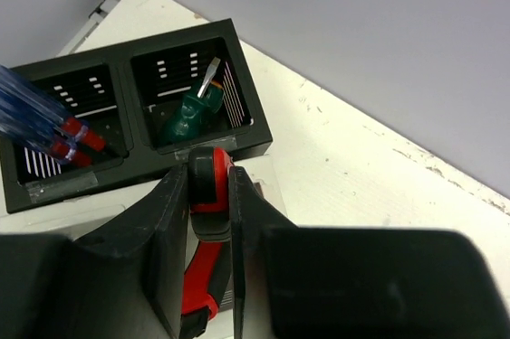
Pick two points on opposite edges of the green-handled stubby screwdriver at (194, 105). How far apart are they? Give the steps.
Physical span ~ 3.3 cm
Edge pixels: (182, 96), (211, 118)
Apparent span = sqrt((211 - 182)**2 + (118 - 96)**2) = 36 px
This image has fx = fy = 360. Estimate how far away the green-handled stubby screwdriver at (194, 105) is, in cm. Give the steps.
Distance = focal length * physical span / apparent span = 360 * 3.3 / 36 = 33.0 cm
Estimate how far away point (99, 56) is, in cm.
26.8
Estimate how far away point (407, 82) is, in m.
0.334
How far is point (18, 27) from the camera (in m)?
0.376
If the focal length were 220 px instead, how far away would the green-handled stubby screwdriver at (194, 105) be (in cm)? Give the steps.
Distance = focal length * physical span / apparent span = 220 * 3.3 / 36 = 20.2 cm
